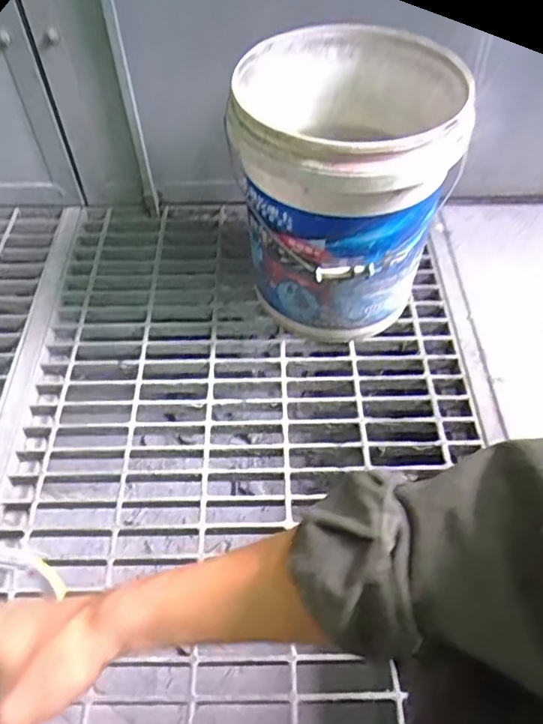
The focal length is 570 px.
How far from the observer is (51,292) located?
38.96 inches

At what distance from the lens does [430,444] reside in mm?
793

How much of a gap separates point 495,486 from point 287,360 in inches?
24.33

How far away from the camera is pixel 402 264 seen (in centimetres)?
80.6

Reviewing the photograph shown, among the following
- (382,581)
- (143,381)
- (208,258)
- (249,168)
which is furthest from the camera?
(208,258)

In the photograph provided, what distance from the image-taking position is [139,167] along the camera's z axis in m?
1.04

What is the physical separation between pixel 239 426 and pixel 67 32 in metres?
0.66

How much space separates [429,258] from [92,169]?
0.64 m

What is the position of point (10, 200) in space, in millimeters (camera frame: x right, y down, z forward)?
(-514, -318, 1117)

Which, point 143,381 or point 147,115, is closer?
point 143,381

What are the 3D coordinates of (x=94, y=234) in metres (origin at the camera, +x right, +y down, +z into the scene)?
(-0.338, -0.245, 1.088)

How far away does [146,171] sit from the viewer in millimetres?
1052

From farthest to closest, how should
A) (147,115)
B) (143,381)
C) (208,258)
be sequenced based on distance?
(147,115), (208,258), (143,381)

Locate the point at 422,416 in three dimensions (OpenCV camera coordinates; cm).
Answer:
(21.8, 7.9, 82.1)

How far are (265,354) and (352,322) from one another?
14.6 cm

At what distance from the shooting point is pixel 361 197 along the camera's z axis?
0.66 metres

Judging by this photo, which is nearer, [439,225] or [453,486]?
[453,486]

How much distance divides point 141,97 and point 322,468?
840 millimetres

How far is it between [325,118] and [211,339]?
41.0cm

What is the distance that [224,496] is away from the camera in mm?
762

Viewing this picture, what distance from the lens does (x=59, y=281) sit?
3.299ft

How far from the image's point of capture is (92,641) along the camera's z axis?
1.044 feet
